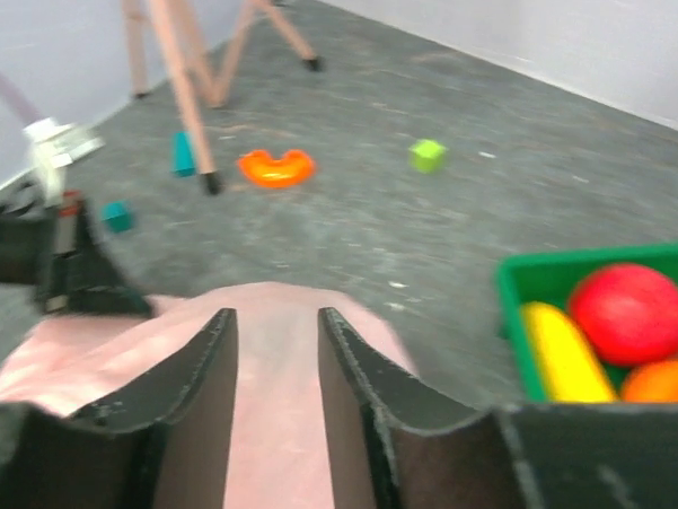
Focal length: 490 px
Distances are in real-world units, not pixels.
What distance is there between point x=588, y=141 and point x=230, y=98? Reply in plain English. A string stretched from point x=588, y=141 to point x=230, y=98 would measure 459mm.
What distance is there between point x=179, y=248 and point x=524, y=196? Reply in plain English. A string stretched from point x=179, y=248 to point x=524, y=196 would measure 378mm.
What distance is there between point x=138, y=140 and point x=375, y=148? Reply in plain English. A string stretched from point x=138, y=140 to point x=375, y=148 would measure 330mm.
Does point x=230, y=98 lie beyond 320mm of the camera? yes
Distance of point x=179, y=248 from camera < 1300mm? yes
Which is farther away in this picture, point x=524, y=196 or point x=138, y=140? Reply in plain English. In this photo, of point x=524, y=196 and point x=138, y=140, the more distant one is point x=138, y=140.
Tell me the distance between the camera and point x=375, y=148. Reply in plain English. Looking through the camera, point x=375, y=148 is about 605mm away.
